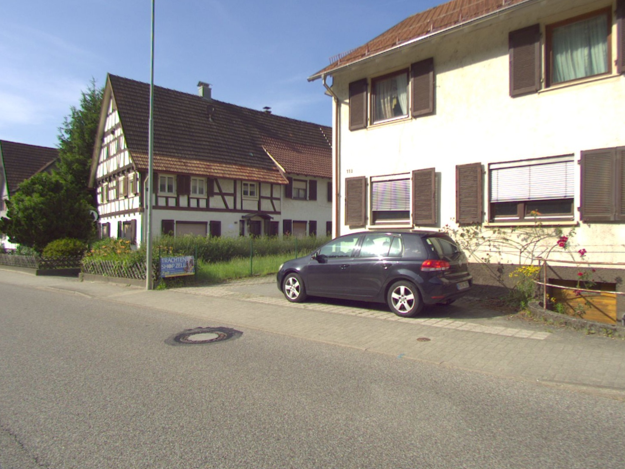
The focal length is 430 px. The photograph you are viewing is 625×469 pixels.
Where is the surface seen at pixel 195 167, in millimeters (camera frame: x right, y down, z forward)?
(-6259, -3476, 22885)

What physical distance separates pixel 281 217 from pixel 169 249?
11.0 metres

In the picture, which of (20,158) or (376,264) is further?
(20,158)

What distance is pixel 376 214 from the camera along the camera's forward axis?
11.2 meters

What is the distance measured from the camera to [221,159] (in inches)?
969

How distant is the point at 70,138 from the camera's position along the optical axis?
28559 millimetres

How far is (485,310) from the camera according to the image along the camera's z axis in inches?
314

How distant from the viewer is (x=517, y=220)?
8.84 metres

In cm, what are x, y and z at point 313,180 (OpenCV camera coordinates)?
(7, -345, 2807)

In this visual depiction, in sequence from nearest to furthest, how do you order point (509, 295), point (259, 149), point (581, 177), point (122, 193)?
point (581, 177) < point (509, 295) < point (122, 193) < point (259, 149)

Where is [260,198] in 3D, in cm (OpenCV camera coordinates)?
(-308, -207, 2543)

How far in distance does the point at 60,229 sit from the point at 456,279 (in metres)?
19.3

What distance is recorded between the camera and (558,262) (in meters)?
6.72

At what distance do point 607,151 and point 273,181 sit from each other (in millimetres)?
19600

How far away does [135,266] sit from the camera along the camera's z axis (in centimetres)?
1225

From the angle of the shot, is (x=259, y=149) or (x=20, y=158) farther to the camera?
(x=20, y=158)

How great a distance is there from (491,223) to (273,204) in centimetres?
1809

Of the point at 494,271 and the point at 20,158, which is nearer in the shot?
the point at 494,271

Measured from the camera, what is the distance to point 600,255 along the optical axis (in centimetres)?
773

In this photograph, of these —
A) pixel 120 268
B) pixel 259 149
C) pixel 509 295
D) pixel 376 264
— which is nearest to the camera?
pixel 376 264

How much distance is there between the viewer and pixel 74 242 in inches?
787

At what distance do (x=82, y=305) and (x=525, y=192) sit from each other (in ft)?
32.7

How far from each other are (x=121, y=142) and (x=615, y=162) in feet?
72.7
